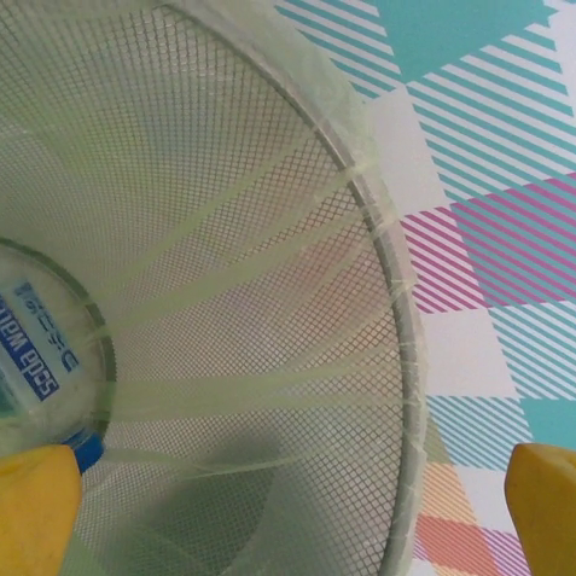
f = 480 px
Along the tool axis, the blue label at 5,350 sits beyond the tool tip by 191 millimetres.
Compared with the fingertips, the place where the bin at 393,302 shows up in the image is higher.
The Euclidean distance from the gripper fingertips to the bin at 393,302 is 141 millimetres.
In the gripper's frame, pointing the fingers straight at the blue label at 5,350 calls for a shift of 184 millimetres to the left and 97 millimetres down.
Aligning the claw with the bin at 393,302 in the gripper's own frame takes 49 millimetres to the right and 30 millimetres down.
